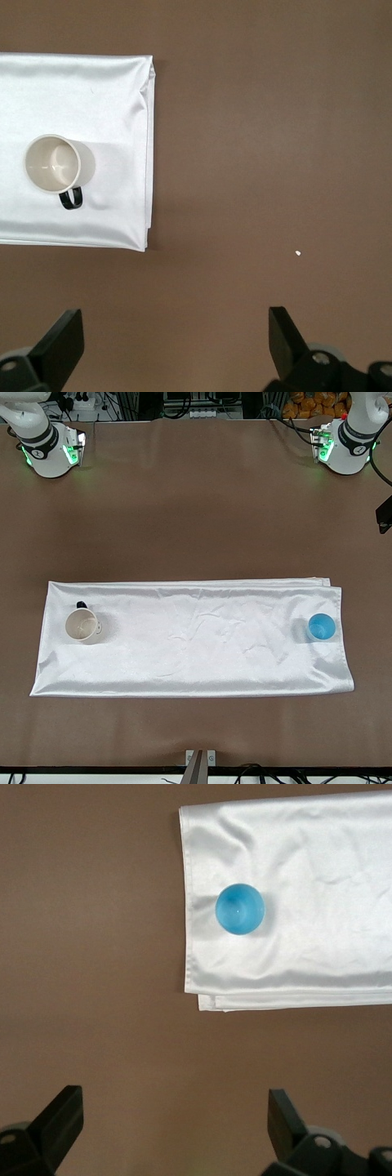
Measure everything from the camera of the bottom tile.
Question: Does the blue cup at pixel (240, 909) fit in 4 centimetres of space side to side?
A) Yes B) No
Answer: B)

Question: Please tell me the depth of the blue cup at pixel (240, 909) as seen from the camera.
A) 22 centimetres B) 5 centimetres C) 46 centimetres D) 10 centimetres
Answer: C)

